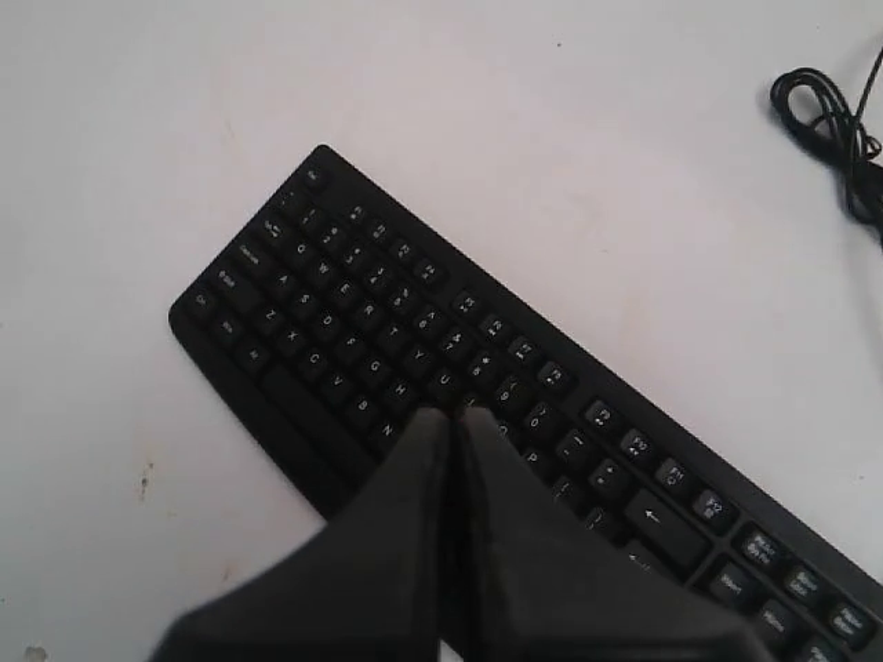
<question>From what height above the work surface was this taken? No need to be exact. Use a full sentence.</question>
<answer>The camera is 13 in above the work surface.</answer>
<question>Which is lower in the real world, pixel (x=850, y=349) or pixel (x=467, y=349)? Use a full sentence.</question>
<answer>The one that's lower is pixel (x=850, y=349).</answer>
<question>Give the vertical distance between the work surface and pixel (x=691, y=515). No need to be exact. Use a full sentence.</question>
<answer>Pixel (x=691, y=515) is 1 in above the work surface.</answer>
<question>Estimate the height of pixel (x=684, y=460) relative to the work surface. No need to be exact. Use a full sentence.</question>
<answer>Relative to the work surface, the height of pixel (x=684, y=460) is 1 in.</answer>
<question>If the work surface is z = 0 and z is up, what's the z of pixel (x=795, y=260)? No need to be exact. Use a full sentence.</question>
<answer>Pixel (x=795, y=260) is 0 in above the work surface.</answer>
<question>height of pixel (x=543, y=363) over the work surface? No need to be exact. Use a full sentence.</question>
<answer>Relative to the work surface, the height of pixel (x=543, y=363) is 1 in.</answer>
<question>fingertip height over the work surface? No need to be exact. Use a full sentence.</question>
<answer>The fingertips are 9 in off the work surface.</answer>
